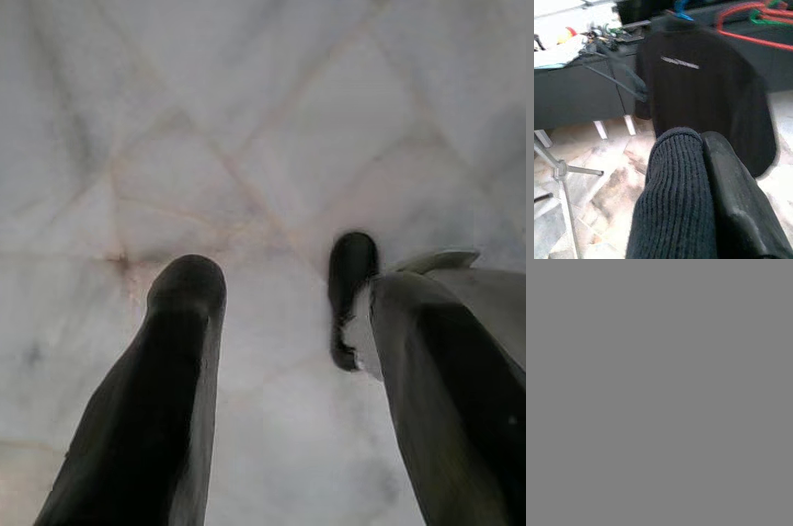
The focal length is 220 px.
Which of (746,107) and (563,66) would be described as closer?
(746,107)

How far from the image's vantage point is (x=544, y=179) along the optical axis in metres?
1.19

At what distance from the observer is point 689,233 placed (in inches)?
2.63

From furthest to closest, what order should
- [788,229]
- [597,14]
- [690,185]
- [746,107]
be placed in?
1. [597,14]
2. [788,229]
3. [746,107]
4. [690,185]

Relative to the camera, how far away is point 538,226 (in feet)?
3.20

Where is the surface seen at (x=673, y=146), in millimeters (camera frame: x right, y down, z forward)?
(4, 6, 75)

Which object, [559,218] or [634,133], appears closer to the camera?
[559,218]

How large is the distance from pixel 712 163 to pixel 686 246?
2.7cm

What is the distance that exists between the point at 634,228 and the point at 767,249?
1.68 inches

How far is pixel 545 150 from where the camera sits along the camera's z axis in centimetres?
75.9

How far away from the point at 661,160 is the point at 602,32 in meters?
1.32

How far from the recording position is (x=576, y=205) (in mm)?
1024

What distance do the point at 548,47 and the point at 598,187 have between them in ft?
2.71

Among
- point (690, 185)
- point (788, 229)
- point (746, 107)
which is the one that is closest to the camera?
point (690, 185)

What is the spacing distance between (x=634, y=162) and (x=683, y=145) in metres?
1.13

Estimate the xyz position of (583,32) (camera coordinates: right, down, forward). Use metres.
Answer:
(-0.476, -0.578, 1.283)

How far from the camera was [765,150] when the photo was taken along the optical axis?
17.68 inches

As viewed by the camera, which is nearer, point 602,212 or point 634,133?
point 602,212

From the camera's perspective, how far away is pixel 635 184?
106.5cm

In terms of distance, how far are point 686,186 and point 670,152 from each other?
13 mm

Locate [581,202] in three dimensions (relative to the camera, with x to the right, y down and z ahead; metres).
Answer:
(-0.390, 0.347, 1.036)

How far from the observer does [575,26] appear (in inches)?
49.83

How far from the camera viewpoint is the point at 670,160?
2.78 inches
